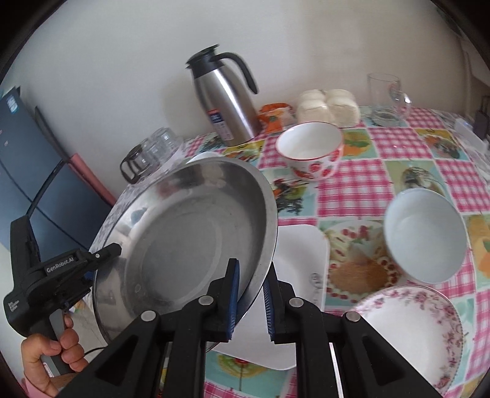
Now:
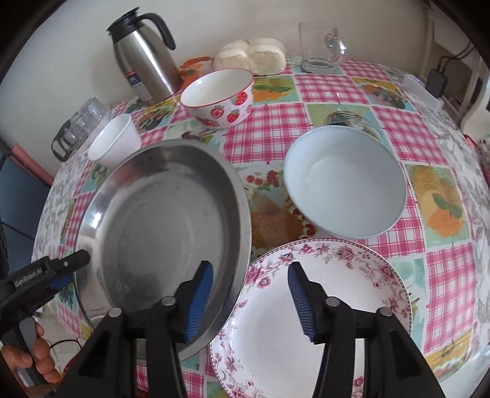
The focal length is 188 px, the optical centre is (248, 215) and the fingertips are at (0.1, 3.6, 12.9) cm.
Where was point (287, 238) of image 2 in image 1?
[375, 285]
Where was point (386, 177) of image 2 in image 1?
[452, 231]
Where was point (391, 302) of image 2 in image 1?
[449, 335]
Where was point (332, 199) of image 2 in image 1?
[413, 252]
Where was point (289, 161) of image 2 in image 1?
[386, 222]
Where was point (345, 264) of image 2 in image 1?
[419, 306]
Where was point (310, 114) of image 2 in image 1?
[389, 172]
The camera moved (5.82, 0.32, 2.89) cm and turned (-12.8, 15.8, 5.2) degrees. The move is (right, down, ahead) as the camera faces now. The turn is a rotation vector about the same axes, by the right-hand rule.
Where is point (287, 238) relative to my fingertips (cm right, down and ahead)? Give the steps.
Match in image 1: (375, 285)
Lens distortion: too large to triangulate
Estimated depth ≈ 18.3 cm
Right of the camera = (x - centre x) × depth / focal length = (287 - 248) × 18.3 / 188 = 3.8 cm
Down from the camera = (y - centre y) × depth / focal length = (238 - 215) × 18.3 / 188 = 2.2 cm
Offset = (right, down, depth) - fingertips = (3.8, 2.2, 18.3) - (0.1, 3.6, 12.9) = (3.7, -1.4, 5.4) cm
Between the fingers? no
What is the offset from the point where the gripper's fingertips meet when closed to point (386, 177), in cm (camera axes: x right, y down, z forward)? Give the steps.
Match in image 1: (452, 231)
Lens distortion: too large to triangulate
Estimated depth ≈ 14.0 cm
Right of the camera ≈ 13.0 cm
Down from the camera ≈ -3.6 cm
Offset = (right, down, depth) - fingertips = (13.0, -3.6, 14.0) - (0.1, 3.6, 12.9) = (12.9, -7.2, 1.1) cm
Between the fingers? no
